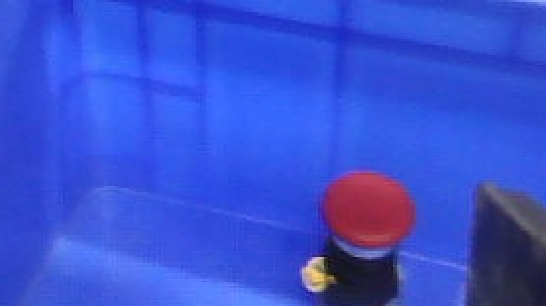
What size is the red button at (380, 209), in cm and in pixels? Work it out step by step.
True size ≈ 3.7 cm
Edges: (323, 209), (415, 209)
Size in pixels = 415 − 323 = 92 px
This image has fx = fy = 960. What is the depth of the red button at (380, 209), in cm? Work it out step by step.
Depth = focal length × true size / size in pixels = 960 × 3.7 / 92 = 38.6 cm
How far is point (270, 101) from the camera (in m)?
0.43
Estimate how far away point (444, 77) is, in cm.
39.5
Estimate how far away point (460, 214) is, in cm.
43.6
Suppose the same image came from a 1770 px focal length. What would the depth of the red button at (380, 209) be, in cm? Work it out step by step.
Depth = focal length × true size / size in pixels = 1770 × 3.7 / 92 = 71.2 cm
